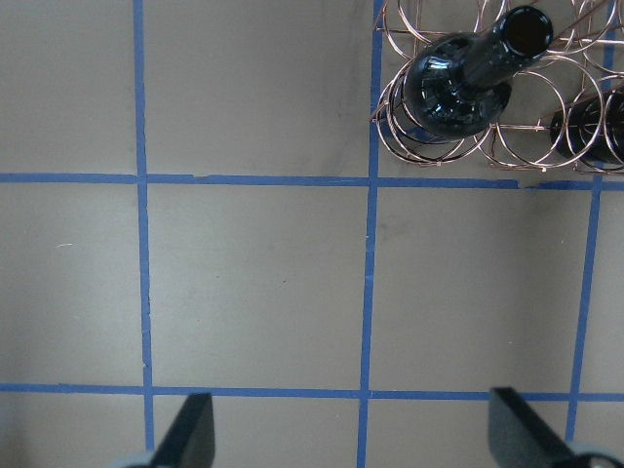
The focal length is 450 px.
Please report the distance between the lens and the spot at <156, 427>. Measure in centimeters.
52 centimeters.

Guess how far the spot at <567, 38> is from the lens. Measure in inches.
18 inches.

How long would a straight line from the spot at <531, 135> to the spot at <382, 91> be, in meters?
0.16 meters.

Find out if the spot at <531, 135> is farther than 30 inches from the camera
No.

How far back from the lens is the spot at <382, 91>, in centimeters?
46 centimeters.

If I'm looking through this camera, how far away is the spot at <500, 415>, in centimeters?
14 centimeters.

